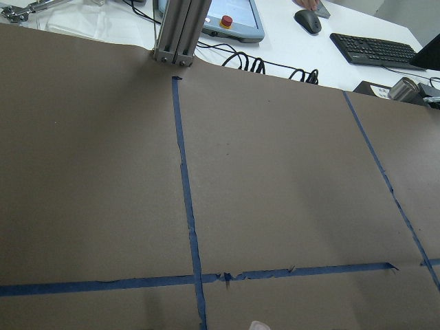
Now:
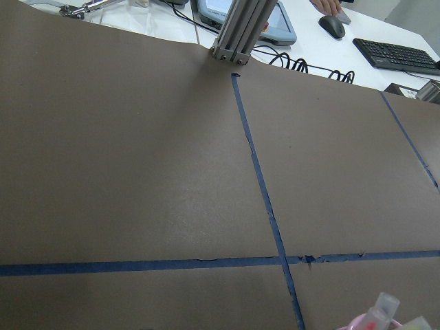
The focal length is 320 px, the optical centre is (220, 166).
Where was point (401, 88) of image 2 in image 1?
[372, 86]
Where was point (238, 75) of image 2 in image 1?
[180, 79]
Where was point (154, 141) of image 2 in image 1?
[69, 153]
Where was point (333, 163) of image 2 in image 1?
[274, 171]
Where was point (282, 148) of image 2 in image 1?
[218, 156]
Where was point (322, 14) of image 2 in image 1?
[300, 8]
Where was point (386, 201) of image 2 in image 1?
[330, 211]
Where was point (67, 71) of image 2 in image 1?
out of view
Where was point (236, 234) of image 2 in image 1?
[147, 251]
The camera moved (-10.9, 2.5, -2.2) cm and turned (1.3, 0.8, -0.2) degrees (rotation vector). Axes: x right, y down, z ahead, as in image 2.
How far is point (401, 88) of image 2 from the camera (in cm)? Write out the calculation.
Same point in image 1: (372, 86)
Lens distortion: small
With the camera's turn undone = (372, 86) rotated by (-1.3, -0.8, 0.2) degrees = (366, 95)
Shift in x = 366 − 401 = -35 px
Pixels from centre = 366 − 220 = 146 px
Depth = (focal length × move right − pixels from centre × move ahead) ÷ shift = (320 × (-10.9) − 146 × (-2.2)) ÷ (-35) = (-3488 − (-321.2)) ÷ (-35) = -3166.8 ÷ (-35) = 90.5 cm
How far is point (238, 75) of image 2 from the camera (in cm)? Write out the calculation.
Same point in image 1: (180, 79)
Lens distortion: small
With the camera's turn undone = (180, 79) rotated by (-1.3, -0.8, 0.2) degrees = (176, 86)
Shift in x = 176 − 238 = -62 px
Pixels from centre = 176 − 220 = -44 px
Depth = (focal length × move right − pixels from centre × move ahead) ÷ shift = (320 × (-10.9) − (-44) × (-2.2)) ÷ (-62) = (-3488 − 96.8) ÷ (-62) = -3584.8 ÷ (-62) = 57.8 cm
